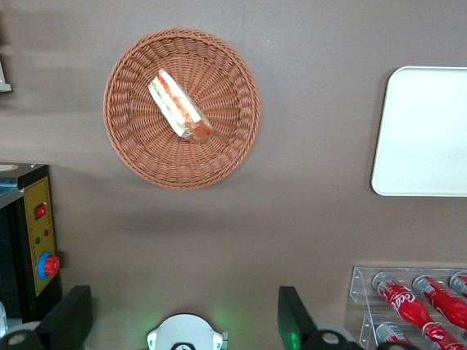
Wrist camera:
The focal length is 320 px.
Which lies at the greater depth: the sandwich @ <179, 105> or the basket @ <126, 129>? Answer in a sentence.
The farther one is the basket.
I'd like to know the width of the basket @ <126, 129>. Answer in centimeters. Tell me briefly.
Just about 29.1 cm.
